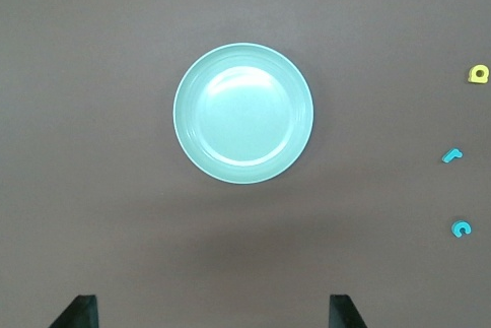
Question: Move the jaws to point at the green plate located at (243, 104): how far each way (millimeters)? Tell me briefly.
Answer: Roughly 16 millimeters right and 99 millimeters up.

